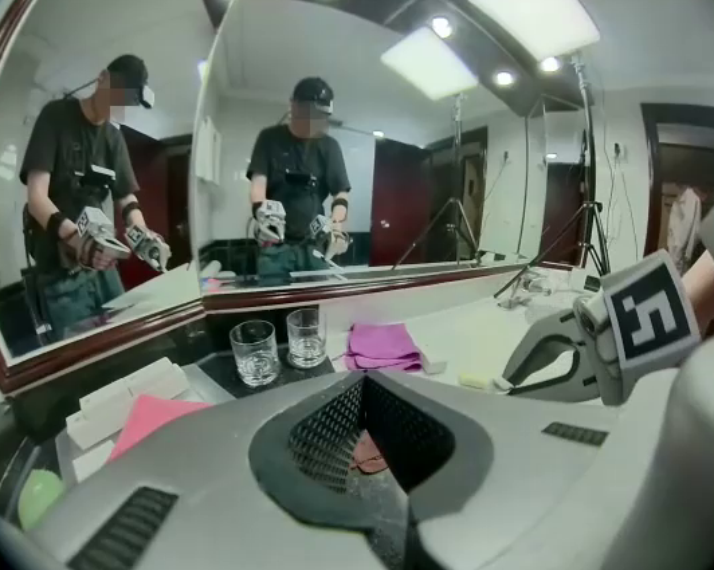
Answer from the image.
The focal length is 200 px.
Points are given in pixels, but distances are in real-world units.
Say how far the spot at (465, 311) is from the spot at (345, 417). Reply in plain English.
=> Between the spot at (465, 311) and the spot at (345, 417), the distance is 66 cm.
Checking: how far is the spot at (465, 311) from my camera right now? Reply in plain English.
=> The distance from the camera to the spot at (465, 311) comes out to 63 cm.
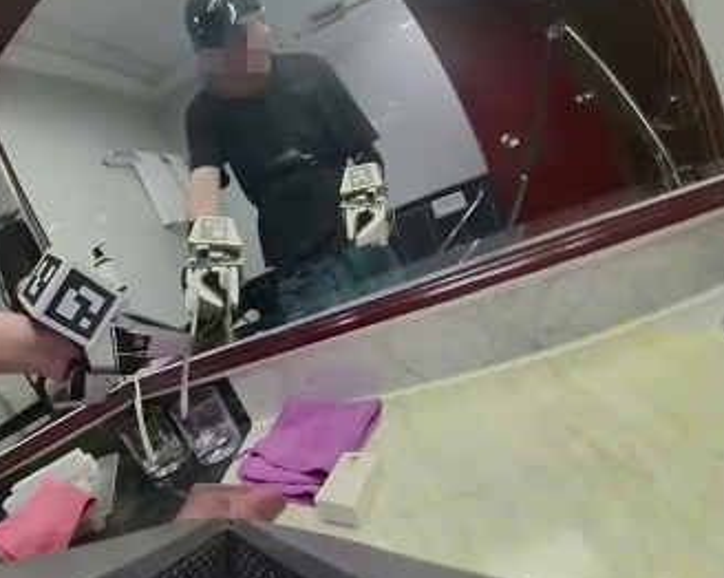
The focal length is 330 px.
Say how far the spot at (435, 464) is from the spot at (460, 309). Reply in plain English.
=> Between the spot at (435, 464) and the spot at (460, 309), the distance is 18 cm.
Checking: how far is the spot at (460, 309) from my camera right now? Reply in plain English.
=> The distance from the camera to the spot at (460, 309) comes out to 42 cm.
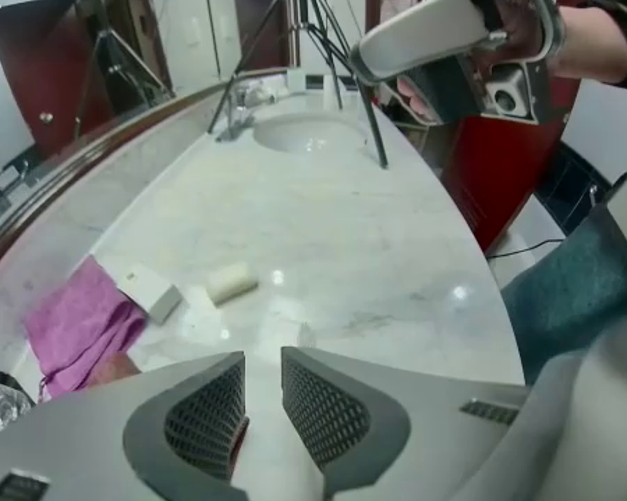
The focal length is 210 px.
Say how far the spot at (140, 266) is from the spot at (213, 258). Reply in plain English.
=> Between the spot at (140, 266) and the spot at (213, 258), the distance is 9 cm.
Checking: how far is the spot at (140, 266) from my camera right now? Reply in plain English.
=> The distance from the camera to the spot at (140, 266) comes out to 19 cm.
